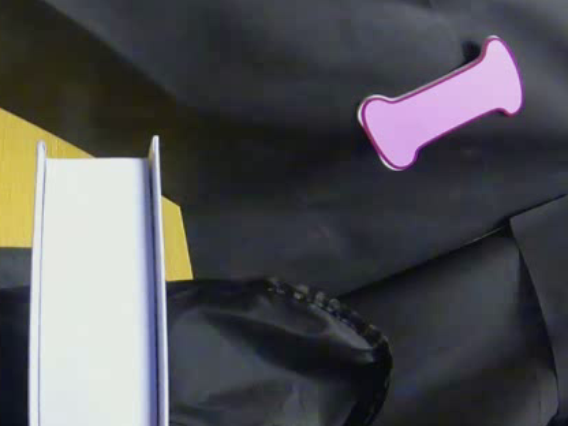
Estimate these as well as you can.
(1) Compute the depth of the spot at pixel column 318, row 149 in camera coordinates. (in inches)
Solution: Roughly 24.7 in
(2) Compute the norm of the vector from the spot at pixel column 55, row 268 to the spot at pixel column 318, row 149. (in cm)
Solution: Roughly 54.8 cm
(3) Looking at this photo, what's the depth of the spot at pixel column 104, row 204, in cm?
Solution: Roughly 12.1 cm
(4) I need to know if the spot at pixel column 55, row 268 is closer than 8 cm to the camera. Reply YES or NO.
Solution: NO
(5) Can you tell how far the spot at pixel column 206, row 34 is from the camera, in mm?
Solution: Roughly 442 mm
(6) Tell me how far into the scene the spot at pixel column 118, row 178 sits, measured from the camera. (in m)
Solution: Roughly 0.127 m
